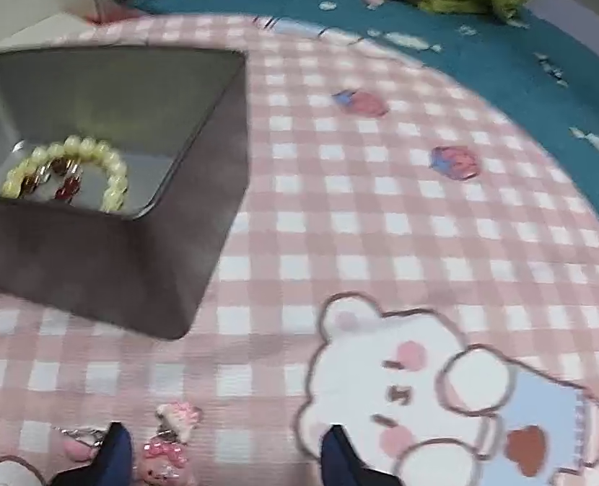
A string stretched from the charms at <172, 466> to the spot at pixel <122, 399> would measure 1.2 in.
A string stretched from the spot at pixel <183, 346> to the bed at <551, 55> would measure 53.6 in.
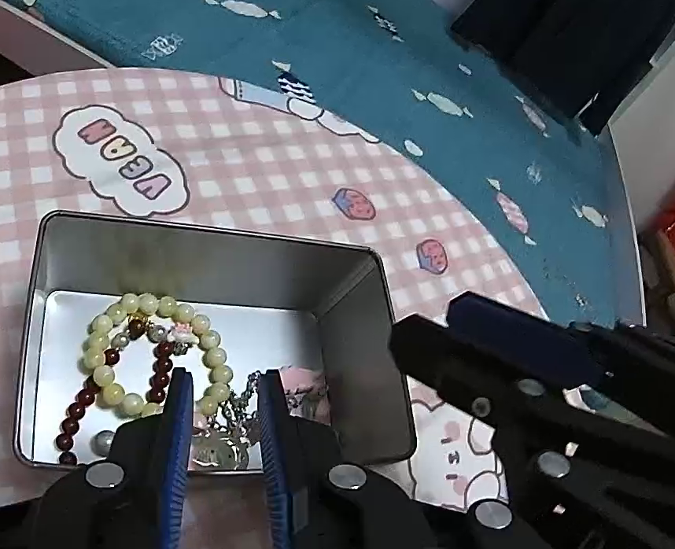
A string stretched from the pink charm at <303, 386> to the open silver tin at <208, 260> would measure 3.3 in.
A string stretched from the teal cover at <303, 16> to the spot at pixel <430, 346> would measure 42.4 in.
